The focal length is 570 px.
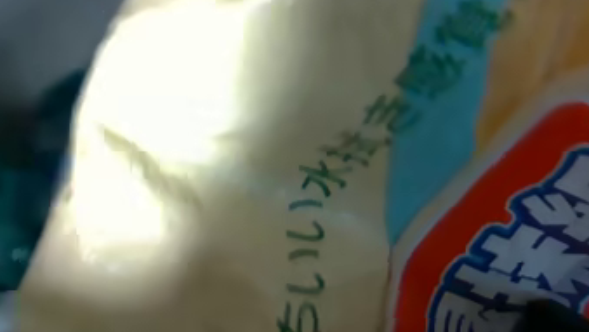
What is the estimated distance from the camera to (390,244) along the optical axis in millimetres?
88

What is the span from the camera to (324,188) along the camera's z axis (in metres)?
0.086

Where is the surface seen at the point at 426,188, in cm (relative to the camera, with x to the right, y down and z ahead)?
(2.0, 0.3, 8.8)

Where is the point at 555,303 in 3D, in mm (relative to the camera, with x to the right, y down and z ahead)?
(41, 22, 95)

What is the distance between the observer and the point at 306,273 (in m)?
0.085

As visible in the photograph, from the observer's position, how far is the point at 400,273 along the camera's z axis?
0.089 metres

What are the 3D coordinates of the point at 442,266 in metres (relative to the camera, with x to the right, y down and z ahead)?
(0.023, 0.015, 0.091)

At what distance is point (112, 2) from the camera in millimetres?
128

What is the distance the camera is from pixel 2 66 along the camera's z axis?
125 mm

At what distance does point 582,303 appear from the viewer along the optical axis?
9.8 centimetres

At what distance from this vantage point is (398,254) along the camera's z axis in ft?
0.291

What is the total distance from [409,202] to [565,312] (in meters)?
0.029

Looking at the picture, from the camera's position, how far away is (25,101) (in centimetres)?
12.8
